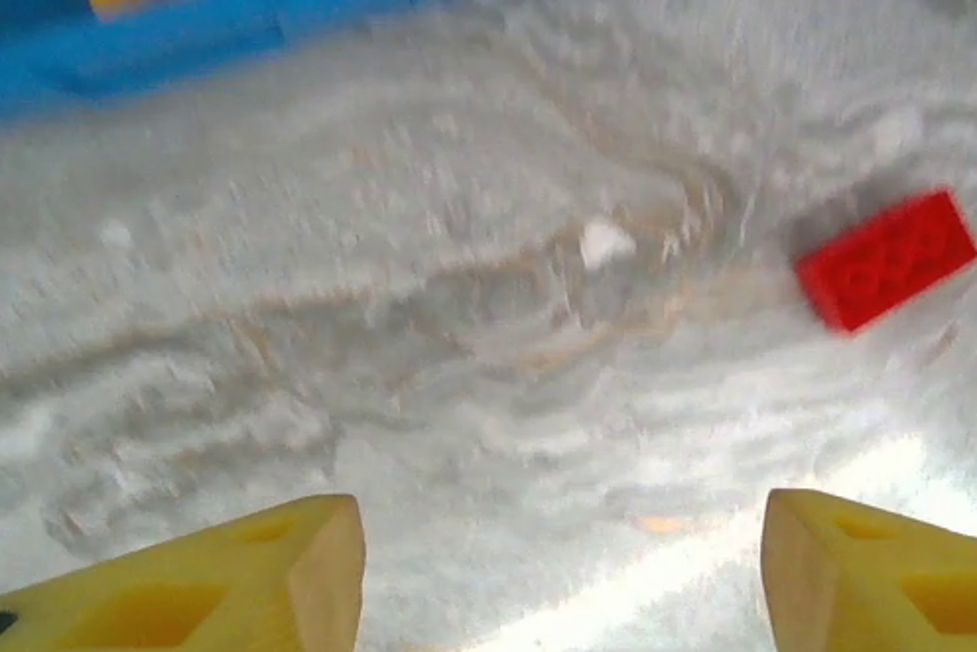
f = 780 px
Query: Laying a cloth over one half of the frame, left or right, which half leaves the part of the blue bin located at (8,42) uncovered?
Result: Right.
Query: Which side of the blue bin located at (8,42) do I nudge, left or right, so it ends up closer to the middle of the image?
Result: Left.
